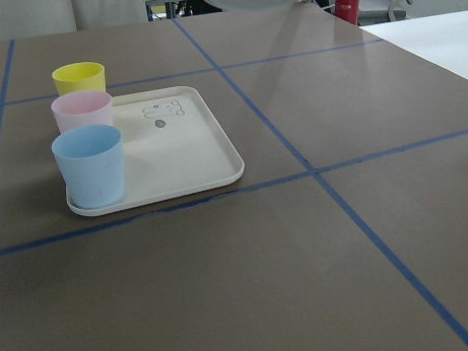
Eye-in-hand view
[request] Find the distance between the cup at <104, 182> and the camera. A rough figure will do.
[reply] Approximately 21 inches.
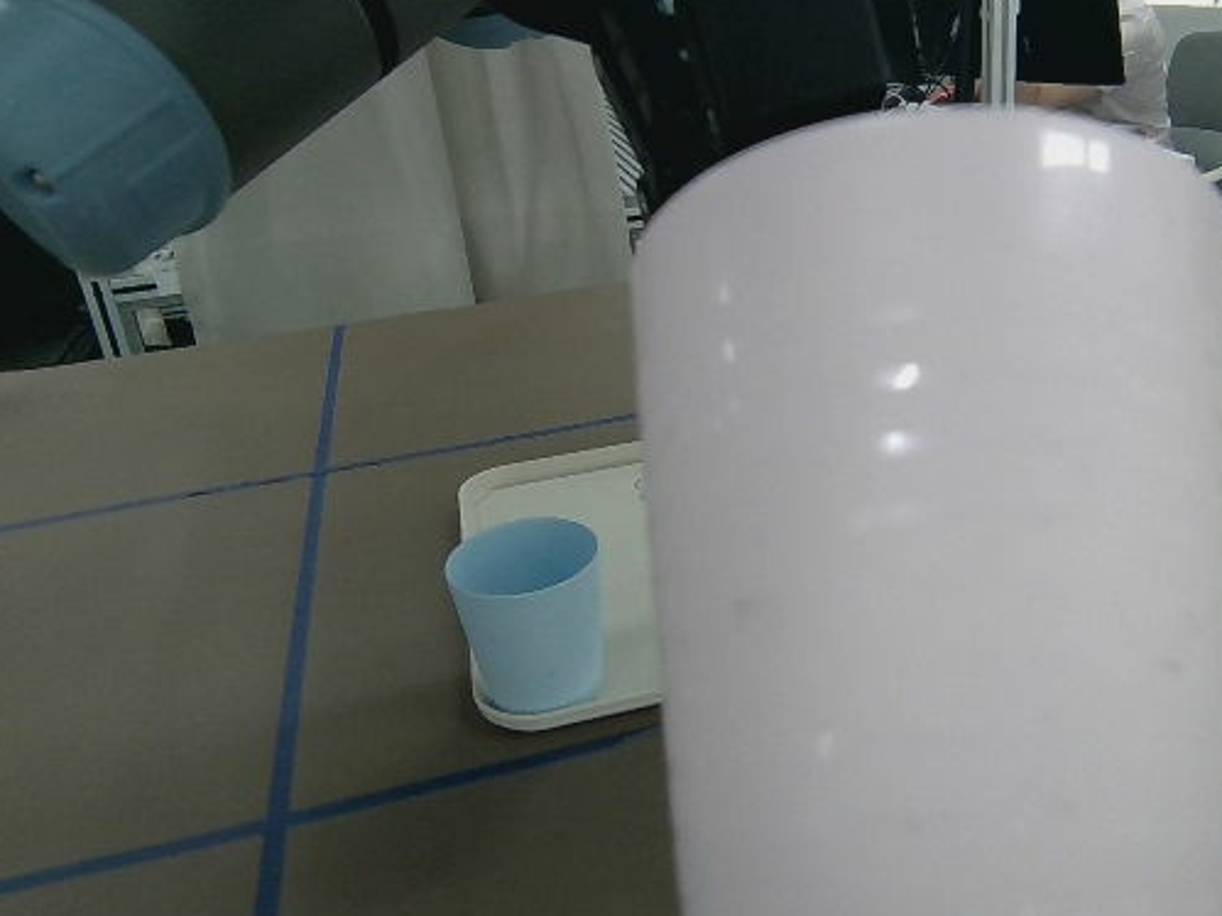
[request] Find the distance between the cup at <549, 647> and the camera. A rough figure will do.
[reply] Approximately 22 inches.
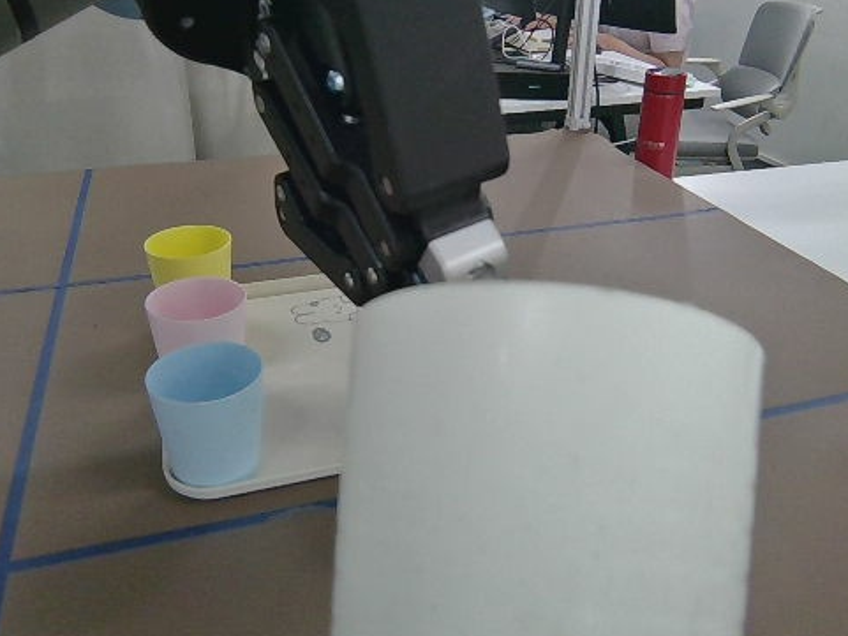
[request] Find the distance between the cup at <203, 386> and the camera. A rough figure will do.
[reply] Approximately 23 inches.
